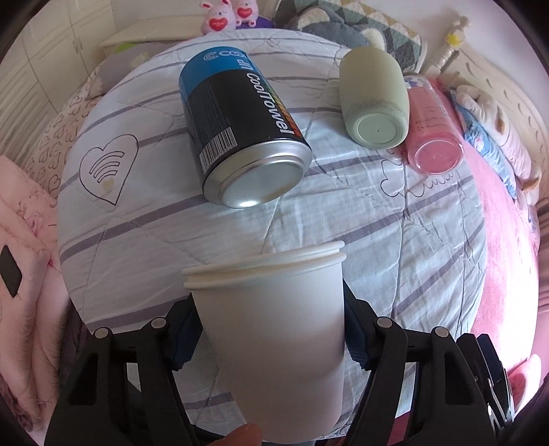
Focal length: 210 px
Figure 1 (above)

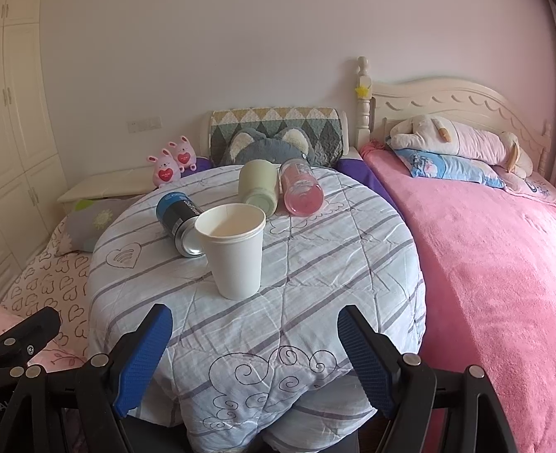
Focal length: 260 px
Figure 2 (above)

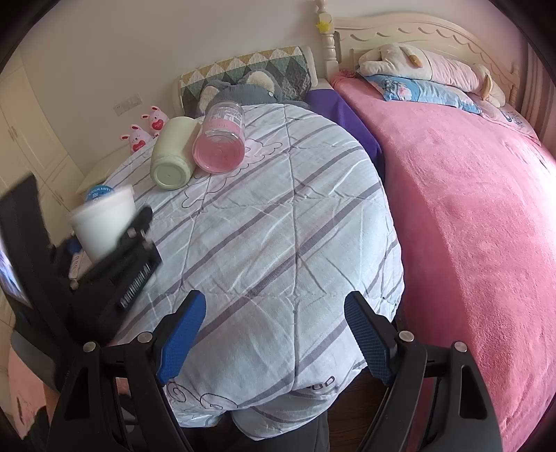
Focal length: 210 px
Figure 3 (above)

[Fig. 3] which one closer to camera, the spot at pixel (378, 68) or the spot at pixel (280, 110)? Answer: Should be the spot at pixel (280, 110).
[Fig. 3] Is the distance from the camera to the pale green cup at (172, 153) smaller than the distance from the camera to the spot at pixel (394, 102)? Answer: yes
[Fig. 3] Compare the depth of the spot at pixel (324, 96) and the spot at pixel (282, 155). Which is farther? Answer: Looks like the spot at pixel (324, 96).
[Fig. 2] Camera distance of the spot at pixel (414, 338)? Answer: 301 millimetres.
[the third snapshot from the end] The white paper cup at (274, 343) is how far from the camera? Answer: Estimated at 70 millimetres.
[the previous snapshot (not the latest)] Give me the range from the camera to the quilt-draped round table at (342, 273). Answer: The quilt-draped round table at (342, 273) sits about 311 millimetres away.
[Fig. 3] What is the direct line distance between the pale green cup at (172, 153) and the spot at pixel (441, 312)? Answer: About 523 millimetres, straight-line.
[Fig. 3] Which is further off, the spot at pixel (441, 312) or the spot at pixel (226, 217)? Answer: Farther: the spot at pixel (441, 312)
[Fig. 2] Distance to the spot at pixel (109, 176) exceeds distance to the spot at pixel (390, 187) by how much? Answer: Roughly 555 millimetres.
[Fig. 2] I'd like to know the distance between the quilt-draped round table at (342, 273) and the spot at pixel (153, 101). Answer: About 1552 millimetres, straight-line.
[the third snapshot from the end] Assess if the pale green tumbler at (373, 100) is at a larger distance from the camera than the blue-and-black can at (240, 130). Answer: yes
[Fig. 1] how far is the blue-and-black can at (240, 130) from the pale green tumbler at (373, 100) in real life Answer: About 124 millimetres.
